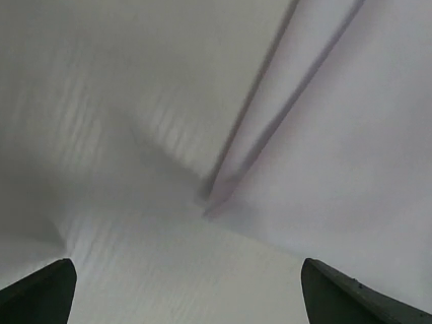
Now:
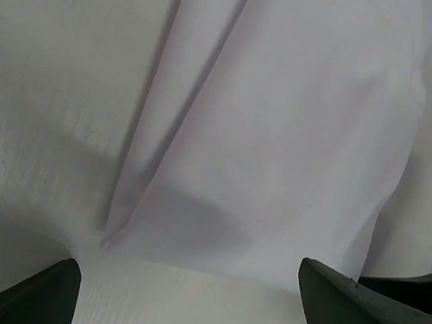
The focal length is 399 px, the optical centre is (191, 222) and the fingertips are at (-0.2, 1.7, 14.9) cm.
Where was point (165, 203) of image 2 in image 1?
[262, 186]
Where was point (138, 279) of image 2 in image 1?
[229, 251]
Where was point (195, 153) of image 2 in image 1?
[294, 144]
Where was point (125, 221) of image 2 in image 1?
[227, 196]
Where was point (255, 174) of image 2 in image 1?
[349, 169]
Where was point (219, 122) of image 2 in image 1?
[321, 117]
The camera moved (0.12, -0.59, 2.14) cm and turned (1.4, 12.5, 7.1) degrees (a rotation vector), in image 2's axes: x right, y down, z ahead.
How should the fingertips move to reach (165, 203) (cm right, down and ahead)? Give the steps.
In image 1: (262, 186)
Lens distortion: small
Without the rotation = (262, 186) rotated by (-1.4, -12.5, -7.1) degrees = (170, 193)
Parallax in y = 193 − 203 = -10 px
Pixels from centre = 193 − 222 = -29 px
Depth = (focal length × move down − pixels from centre × move ahead) / parallax = (399 × (-0.59) − (-29) × 2.14) / (-10) = (-235.41 − (-62.06)) / (-10) = -173.35 / (-10) = 17.3 cm
Right of the camera = (x − centre x) × depth / focal length = (165 − 191) × 17.3 / 399 = -1.1 cm
Down from the camera = (y − centre y) × depth / focal length = (203 − 222) × 17.3 / 399 = -0.8 cm
Offset = (right, down, depth) − fingertips = (-1.1, -0.8, 17.3) − (-0.2, 1.7, 14.9) = (-0.9, -2.5, 2.4) cm
Would the fingertips close on that exact spot? no
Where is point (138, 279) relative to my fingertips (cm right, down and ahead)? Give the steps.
In image 1: (229, 251)
Lens distortion: small
Without the rotation = (229, 251) rotated by (-1.4, -12.5, -7.1) degrees = (146, 261)
Parallax in y = 261 − 279 = -18 px
Pixels from centre = 261 − 222 = 39 px
Depth = (focal length × move down − pixels from centre × move ahead) / parallax = (399 × (-0.59) − 39 × 2.14) / (-18) = (-235.41 − 83.46) / (-18) = -318.87 / (-18) = 17.7 cm
Right of the camera = (x − centre x) × depth / focal length = (138 − 191) × 17.7 / 399 = -2.4 cm
Down from the camera = (y − centre y) × depth / focal length = (279 − 222) × 17.7 / 399 = 2.5 cm
Offset = (right, down, depth) − fingertips = (-2.4, 2.5, 17.7) − (-0.2, 1.7, 14.9) = (-2.2, 0.8, 2.8) cm
Would the fingertips close on that exact spot? no
